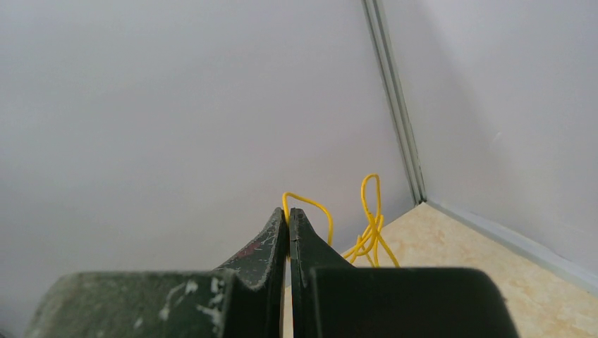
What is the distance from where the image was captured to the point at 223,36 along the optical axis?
0.609 meters

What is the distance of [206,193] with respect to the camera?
2.270 feet

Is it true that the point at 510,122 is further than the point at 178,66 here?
No

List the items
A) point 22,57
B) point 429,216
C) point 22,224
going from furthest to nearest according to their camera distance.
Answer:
point 429,216 > point 22,224 > point 22,57

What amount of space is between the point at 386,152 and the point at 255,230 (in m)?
0.407

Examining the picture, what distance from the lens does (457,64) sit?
0.581 m

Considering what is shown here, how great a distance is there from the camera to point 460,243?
705 mm

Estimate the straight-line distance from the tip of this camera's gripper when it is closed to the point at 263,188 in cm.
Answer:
59.4

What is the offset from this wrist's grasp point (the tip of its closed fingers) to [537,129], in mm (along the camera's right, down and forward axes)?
(400, -90, 352)

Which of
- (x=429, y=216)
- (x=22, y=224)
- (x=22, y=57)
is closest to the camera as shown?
(x=22, y=57)

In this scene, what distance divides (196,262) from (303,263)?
28.53 inches

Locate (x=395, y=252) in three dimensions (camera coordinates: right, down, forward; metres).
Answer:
(0.240, 0.202, 0.755)

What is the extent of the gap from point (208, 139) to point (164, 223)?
0.213 metres

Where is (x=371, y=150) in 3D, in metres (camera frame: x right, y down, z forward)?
(0.195, -0.056, 0.817)

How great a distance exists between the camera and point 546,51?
43.4 centimetres

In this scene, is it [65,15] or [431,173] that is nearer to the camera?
[65,15]

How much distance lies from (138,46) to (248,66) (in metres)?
0.209

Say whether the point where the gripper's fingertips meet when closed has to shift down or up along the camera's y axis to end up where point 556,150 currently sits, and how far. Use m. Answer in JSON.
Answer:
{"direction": "up", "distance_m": 0.054}

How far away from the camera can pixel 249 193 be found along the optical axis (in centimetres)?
73.0

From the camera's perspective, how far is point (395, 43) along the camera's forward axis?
2.289 ft

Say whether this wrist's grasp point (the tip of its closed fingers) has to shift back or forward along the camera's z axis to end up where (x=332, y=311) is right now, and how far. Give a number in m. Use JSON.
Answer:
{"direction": "back", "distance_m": 0.117}

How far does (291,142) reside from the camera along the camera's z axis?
2.389 feet

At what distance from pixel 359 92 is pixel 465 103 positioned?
0.243m

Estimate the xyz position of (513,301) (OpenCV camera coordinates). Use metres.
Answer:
(0.394, 0.240, 0.553)

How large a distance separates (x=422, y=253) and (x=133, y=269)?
67.0 cm

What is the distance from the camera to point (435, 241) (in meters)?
0.738
